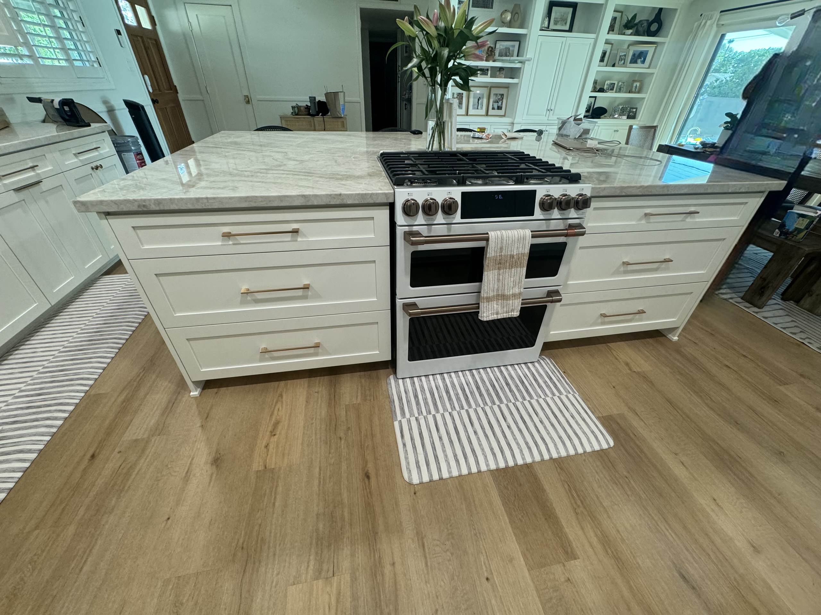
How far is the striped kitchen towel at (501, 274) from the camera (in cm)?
128.7
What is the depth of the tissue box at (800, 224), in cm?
204.1
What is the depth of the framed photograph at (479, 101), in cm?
435.9
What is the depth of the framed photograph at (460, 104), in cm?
435.2
